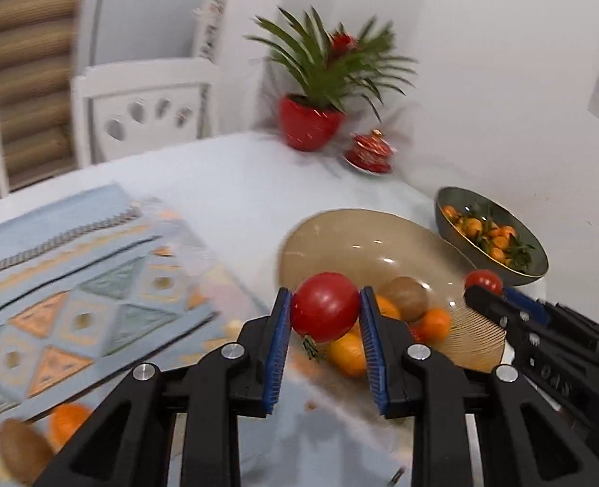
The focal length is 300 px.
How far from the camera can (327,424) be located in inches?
8.63

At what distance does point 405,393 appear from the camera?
0.065 m

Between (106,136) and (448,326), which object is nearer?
(448,326)

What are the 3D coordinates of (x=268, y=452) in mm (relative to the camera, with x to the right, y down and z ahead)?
(-28, 166, 193)

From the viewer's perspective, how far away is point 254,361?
80 millimetres

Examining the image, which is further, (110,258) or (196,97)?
(196,97)

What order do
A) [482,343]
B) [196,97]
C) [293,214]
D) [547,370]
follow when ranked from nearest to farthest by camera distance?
[547,370], [482,343], [293,214], [196,97]

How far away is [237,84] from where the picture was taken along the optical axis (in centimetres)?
68.2

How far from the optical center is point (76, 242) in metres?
0.287

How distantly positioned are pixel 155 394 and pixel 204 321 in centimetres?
22.2

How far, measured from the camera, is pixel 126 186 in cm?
41.7

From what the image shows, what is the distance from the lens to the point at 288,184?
54.4 cm

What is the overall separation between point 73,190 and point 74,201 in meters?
0.038

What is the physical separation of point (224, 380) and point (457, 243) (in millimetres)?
440

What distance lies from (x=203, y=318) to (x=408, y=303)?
22.0cm

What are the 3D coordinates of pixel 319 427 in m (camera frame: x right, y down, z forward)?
(0.013, 0.157, 0.216)

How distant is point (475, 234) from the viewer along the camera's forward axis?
0.451 metres
